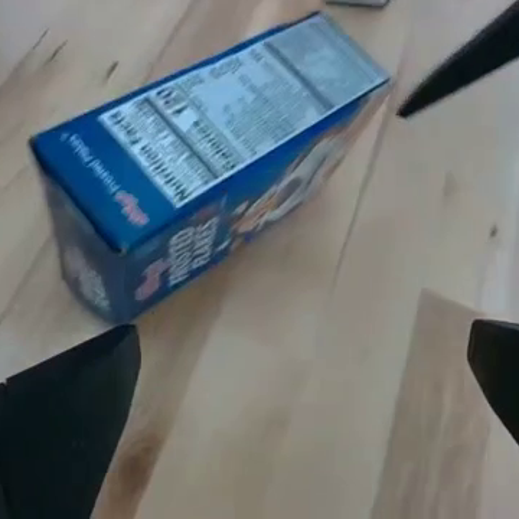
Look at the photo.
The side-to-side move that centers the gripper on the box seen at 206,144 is 3cm left.
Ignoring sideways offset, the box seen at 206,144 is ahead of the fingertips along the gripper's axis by 5cm.
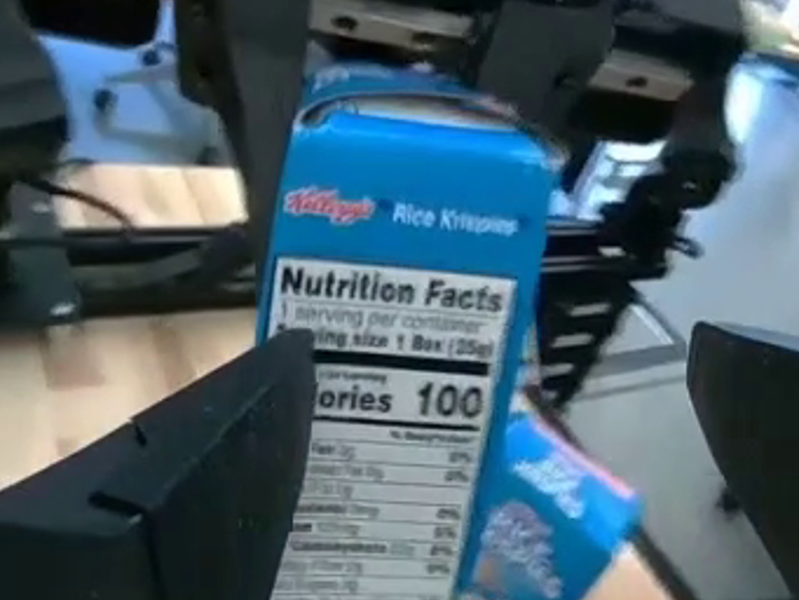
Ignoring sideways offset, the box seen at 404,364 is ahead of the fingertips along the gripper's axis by 2cm.
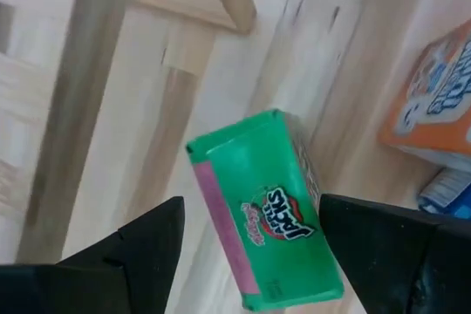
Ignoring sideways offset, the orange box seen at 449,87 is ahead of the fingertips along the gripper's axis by 4cm.
